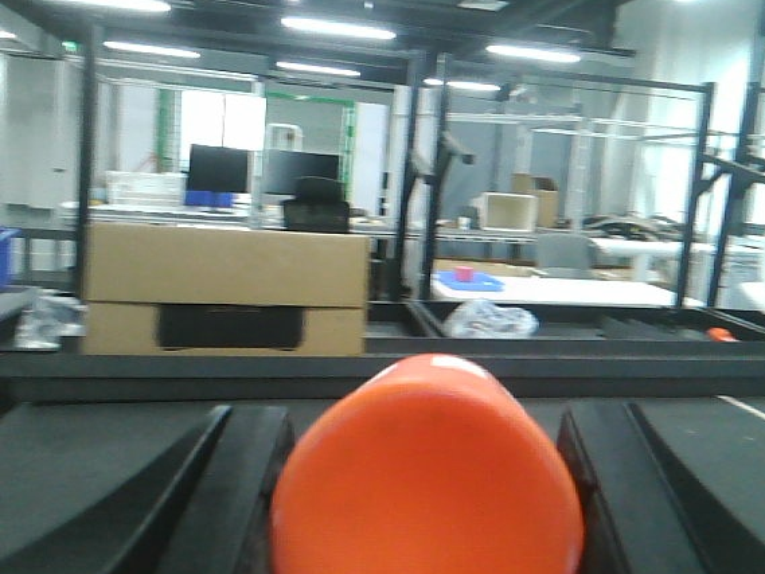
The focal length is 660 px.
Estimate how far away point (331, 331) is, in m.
1.230
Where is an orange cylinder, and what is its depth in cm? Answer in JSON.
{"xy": [428, 491], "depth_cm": 9.0}
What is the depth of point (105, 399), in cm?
107.3
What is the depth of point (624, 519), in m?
0.082
